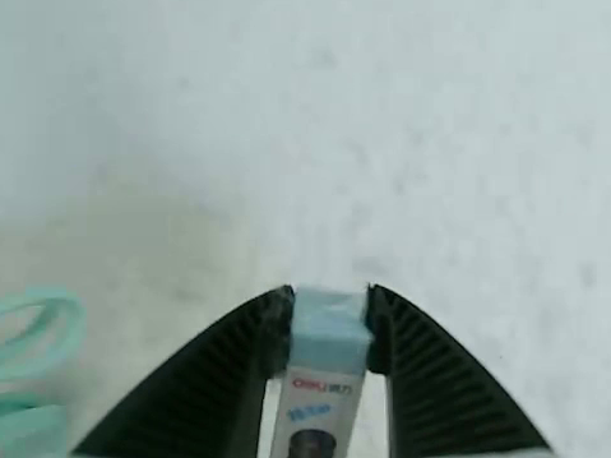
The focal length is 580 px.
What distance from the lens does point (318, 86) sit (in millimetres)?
290

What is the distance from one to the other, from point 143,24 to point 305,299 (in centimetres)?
23.6

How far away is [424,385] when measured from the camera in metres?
0.102

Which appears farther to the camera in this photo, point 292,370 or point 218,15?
point 218,15

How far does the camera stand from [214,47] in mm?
303

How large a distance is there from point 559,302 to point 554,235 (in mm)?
30

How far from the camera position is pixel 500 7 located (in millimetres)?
276

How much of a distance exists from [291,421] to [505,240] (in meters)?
0.167

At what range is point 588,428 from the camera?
0.251 m

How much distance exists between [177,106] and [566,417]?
23.8 cm

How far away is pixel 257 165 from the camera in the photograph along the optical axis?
292 millimetres

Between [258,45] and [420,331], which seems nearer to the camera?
[420,331]

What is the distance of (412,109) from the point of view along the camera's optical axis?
0.915ft

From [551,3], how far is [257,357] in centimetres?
24.3

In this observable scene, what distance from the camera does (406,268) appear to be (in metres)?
0.271

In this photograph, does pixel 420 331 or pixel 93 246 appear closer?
pixel 420 331

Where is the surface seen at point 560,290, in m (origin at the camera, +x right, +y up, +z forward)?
(0.114, -0.027, 0.258)

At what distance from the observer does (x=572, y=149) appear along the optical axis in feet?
0.863

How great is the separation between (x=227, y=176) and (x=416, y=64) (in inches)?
4.31

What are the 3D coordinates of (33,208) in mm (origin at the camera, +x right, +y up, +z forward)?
(-145, 11, 315)

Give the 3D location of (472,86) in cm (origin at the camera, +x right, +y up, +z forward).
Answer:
(8.0, 6.9, 27.4)
